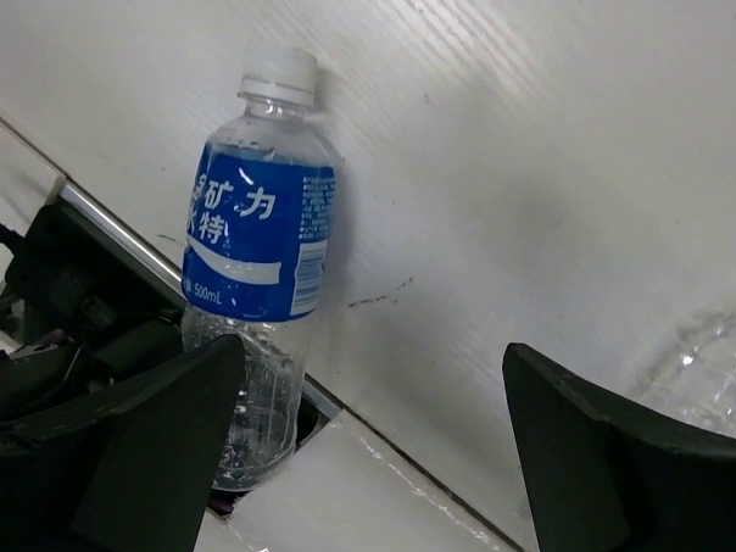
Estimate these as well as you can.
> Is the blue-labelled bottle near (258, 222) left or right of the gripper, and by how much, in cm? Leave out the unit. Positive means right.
-4.7
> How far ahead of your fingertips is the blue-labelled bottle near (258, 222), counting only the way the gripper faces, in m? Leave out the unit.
0.062
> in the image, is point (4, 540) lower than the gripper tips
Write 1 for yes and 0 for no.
1
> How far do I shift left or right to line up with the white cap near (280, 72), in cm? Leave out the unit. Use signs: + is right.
-3.8
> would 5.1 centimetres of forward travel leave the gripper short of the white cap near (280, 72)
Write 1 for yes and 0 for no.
1
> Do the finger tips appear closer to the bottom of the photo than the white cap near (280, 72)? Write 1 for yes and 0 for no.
1
